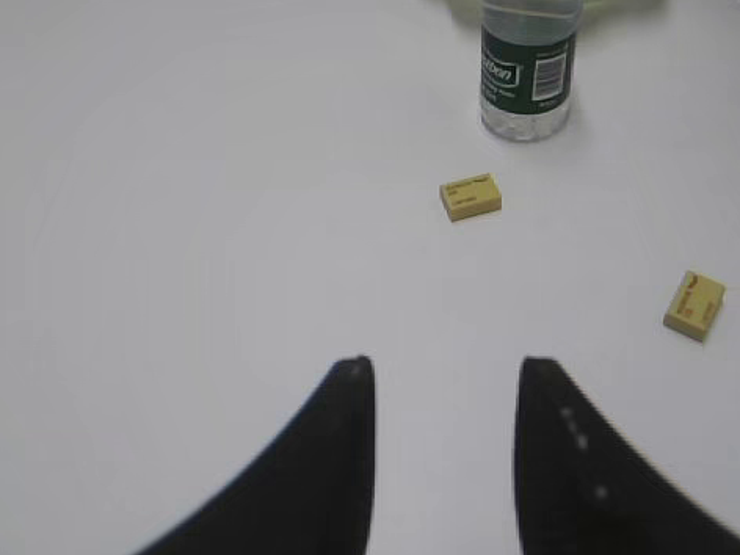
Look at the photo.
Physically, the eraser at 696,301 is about 3 cm in length.
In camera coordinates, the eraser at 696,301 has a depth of 40 cm.
